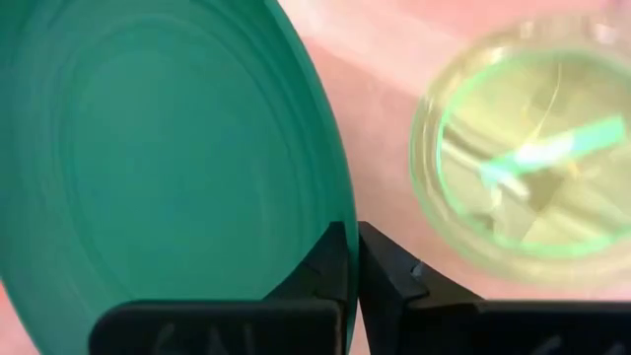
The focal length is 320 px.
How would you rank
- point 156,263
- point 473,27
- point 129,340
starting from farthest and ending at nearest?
1. point 473,27
2. point 156,263
3. point 129,340

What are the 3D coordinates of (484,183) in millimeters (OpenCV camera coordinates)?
(105, 3, 200)

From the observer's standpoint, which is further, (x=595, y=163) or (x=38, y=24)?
(x=595, y=163)

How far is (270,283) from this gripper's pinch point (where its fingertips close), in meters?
0.049

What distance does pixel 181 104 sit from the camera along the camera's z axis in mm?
139

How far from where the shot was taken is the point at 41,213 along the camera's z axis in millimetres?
179

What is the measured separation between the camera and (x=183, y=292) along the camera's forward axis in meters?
0.158

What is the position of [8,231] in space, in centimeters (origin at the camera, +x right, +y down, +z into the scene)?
(-17.6, 2.9, 18.0)

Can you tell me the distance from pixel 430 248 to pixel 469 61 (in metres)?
0.124

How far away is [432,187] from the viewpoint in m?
0.209

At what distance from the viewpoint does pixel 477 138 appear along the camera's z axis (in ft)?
0.664

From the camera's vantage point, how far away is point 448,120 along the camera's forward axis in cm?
20.8

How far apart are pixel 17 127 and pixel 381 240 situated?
204 mm

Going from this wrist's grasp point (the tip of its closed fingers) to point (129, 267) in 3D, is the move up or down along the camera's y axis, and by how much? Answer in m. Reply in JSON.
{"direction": "down", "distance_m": 0.029}

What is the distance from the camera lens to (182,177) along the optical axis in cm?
14.7

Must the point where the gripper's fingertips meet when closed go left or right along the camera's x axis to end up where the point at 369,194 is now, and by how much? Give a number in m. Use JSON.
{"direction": "right", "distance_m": 0.025}

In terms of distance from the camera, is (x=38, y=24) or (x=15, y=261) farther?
(x=15, y=261)

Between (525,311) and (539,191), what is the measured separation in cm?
19.2

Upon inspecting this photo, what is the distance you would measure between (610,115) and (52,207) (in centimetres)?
32.3

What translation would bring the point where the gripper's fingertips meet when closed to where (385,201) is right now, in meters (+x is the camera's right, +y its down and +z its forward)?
(0.035, -0.004, 0.108)

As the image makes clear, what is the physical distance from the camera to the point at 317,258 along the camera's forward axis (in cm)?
7.6

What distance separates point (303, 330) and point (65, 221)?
7.92 inches

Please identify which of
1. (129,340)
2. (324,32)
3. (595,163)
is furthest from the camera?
(324,32)

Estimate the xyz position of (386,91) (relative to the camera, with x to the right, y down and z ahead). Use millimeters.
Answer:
(48, -61, 220)

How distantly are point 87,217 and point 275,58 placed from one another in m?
0.142

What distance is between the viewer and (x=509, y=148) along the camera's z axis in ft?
0.645
